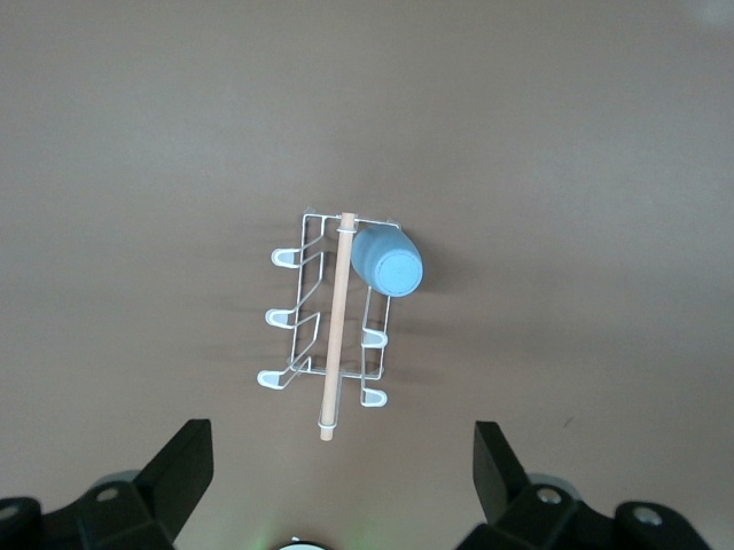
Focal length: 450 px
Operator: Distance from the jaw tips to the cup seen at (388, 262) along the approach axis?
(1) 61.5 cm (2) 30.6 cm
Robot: 2
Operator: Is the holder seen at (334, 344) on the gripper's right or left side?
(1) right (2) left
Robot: 2
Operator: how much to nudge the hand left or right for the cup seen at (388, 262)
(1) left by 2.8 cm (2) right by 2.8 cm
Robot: 2
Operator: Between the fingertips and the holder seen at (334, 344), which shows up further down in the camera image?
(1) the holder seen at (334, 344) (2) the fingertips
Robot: 2
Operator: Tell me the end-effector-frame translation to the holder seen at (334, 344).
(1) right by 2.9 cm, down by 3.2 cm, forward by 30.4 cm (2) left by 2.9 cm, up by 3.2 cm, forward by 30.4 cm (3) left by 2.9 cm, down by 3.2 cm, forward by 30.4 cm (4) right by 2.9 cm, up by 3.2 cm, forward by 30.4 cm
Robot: 3
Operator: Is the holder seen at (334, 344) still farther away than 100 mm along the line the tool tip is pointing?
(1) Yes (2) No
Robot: 1
